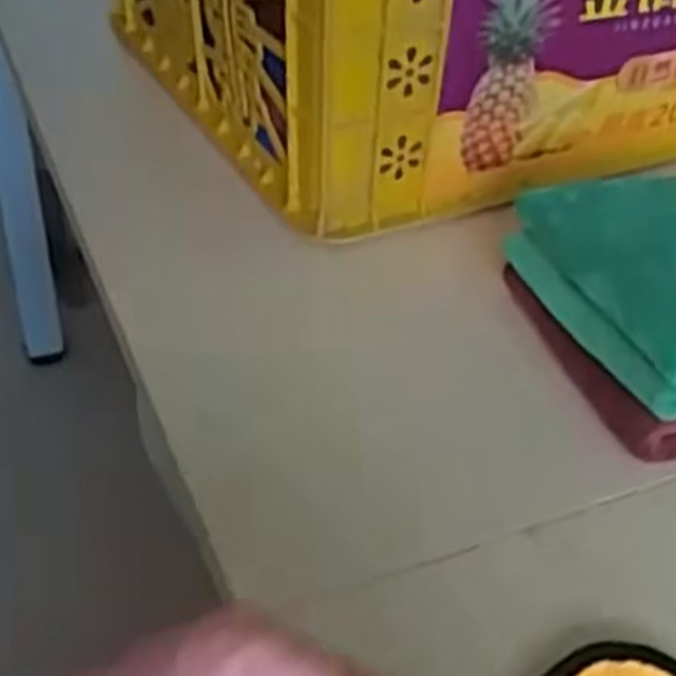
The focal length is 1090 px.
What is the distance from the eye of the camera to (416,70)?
2.189 ft

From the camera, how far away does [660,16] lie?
74.6cm

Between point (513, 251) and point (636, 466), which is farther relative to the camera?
point (513, 251)

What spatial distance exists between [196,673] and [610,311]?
0.31 m

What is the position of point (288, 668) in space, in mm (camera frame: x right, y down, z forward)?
(-12, 84, 285)

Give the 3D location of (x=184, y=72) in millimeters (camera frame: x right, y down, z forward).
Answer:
(-118, -210, 877)

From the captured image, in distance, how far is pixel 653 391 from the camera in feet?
1.69

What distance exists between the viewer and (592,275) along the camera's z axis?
0.55m

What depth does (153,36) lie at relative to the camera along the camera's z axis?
92.5cm

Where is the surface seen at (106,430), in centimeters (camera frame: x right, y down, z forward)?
(-41.2, 16.5, 207.5)

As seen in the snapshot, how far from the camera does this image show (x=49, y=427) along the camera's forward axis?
210.0 cm

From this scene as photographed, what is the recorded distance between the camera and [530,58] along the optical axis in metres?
0.70

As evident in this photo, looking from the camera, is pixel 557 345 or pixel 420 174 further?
pixel 420 174

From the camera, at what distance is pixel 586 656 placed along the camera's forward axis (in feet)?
1.44

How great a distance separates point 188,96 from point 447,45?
0.28m

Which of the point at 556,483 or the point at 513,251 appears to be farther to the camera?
the point at 513,251

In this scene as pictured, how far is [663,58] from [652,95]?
30mm

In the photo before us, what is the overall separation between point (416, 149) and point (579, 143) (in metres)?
0.17

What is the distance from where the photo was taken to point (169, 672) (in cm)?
28.5

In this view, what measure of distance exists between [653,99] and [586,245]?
0.29 metres

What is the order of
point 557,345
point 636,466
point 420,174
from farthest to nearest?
1. point 420,174
2. point 557,345
3. point 636,466

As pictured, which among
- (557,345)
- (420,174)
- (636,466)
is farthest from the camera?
(420,174)

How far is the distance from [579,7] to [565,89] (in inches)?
2.28
